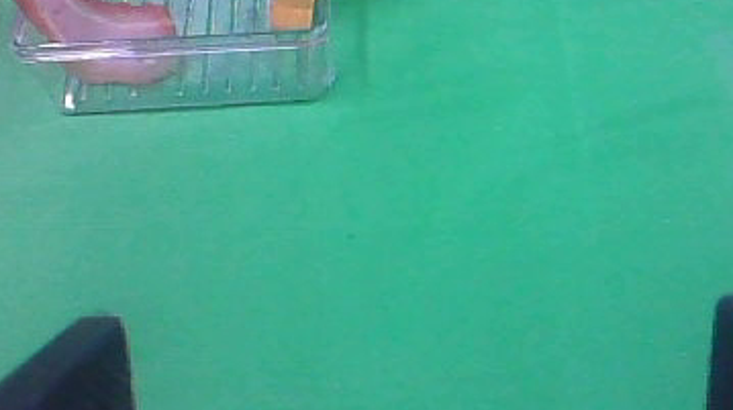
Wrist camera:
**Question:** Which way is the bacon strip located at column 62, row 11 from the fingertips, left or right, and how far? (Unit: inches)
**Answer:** 5.8 inches to the left

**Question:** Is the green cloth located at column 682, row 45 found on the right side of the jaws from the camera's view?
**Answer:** Yep

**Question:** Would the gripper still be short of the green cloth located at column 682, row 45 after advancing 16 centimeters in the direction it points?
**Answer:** Yep

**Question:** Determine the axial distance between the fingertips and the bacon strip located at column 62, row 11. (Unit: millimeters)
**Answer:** Approx. 344 millimeters

